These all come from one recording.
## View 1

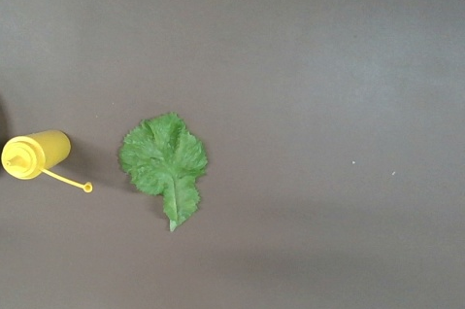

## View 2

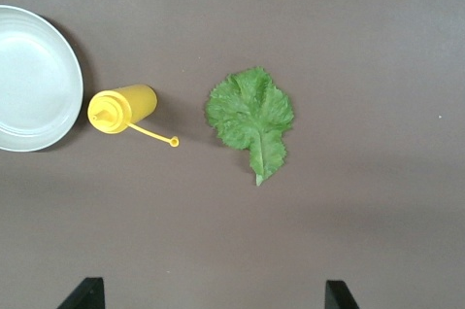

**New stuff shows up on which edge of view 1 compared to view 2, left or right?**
right

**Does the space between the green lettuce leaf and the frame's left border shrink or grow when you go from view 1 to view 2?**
grow

